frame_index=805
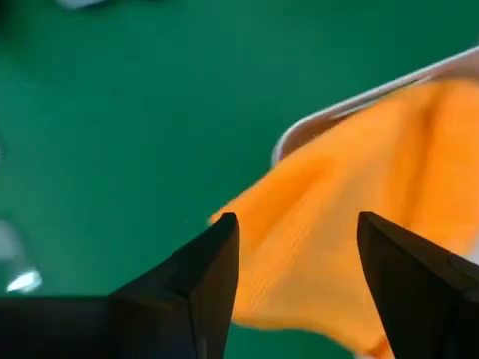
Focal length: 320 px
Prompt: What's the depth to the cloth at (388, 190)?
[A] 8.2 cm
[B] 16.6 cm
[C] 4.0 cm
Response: B

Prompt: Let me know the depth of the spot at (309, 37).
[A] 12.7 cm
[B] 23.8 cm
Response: B

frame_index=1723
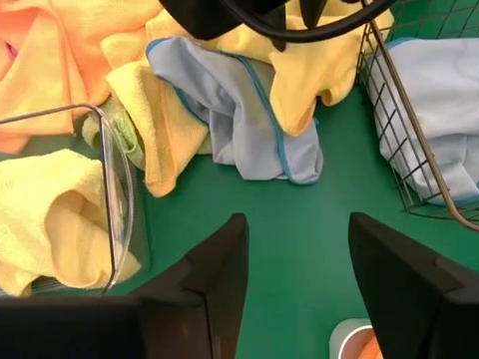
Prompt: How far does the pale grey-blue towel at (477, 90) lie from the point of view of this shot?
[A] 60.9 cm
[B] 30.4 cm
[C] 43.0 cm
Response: B

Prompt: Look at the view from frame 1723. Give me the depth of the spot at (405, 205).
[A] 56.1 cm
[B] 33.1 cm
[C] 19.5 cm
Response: B

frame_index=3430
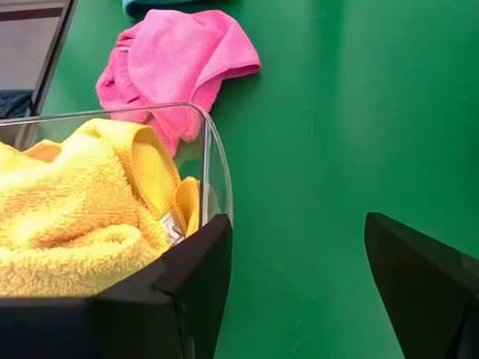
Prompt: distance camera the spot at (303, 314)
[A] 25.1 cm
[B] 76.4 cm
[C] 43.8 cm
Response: A

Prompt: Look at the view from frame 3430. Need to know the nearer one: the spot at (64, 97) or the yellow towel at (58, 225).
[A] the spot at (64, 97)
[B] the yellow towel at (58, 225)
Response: B

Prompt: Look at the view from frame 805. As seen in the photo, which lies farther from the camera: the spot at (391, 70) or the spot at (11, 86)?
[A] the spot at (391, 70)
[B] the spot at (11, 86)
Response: B

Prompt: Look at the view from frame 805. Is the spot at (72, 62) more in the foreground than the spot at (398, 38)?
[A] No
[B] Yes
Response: A

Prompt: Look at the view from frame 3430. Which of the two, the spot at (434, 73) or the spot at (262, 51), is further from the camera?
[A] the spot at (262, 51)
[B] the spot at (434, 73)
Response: A

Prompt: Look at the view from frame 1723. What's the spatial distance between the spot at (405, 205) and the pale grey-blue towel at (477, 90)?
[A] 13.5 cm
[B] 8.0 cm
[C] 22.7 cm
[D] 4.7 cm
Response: A

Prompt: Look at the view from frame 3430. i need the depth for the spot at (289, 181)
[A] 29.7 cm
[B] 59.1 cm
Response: A

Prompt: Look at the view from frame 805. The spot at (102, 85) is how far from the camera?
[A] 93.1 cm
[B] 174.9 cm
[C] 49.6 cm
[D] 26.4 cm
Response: D

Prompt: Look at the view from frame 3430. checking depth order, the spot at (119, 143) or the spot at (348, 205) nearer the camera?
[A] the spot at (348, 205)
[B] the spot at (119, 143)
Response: B

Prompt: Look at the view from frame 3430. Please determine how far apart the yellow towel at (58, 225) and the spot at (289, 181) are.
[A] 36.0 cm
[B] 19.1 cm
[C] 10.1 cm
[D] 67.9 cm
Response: B

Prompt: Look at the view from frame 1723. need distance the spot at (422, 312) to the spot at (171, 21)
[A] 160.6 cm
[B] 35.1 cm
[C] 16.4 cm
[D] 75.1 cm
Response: B

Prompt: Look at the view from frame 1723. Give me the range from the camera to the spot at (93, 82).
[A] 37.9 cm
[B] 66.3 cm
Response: A

